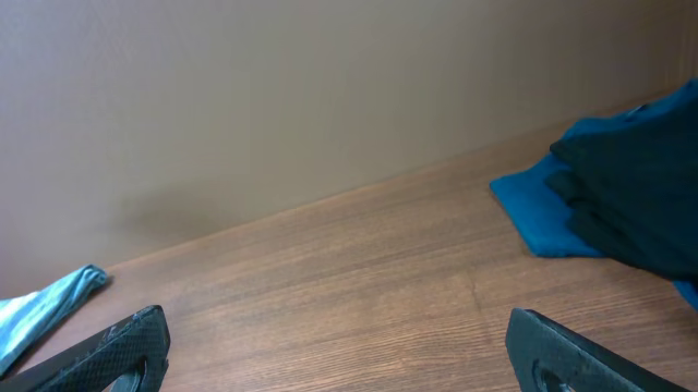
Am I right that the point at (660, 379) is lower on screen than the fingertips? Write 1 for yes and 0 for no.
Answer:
1
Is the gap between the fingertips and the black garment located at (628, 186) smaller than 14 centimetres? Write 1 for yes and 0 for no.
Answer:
0
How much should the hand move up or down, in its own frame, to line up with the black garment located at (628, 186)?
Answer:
down 5.2 centimetres
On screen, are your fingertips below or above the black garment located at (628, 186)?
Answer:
below
